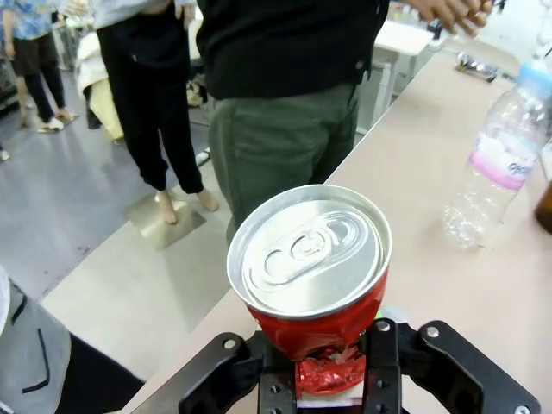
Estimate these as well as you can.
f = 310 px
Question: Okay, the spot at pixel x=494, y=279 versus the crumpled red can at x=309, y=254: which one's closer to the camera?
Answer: The crumpled red can at x=309, y=254.

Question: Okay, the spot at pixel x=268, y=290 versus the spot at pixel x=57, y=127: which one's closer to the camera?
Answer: The spot at pixel x=268, y=290.

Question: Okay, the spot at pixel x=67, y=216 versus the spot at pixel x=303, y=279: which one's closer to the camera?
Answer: The spot at pixel x=303, y=279.

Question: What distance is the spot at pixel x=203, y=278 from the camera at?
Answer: About 1251 millimeters.

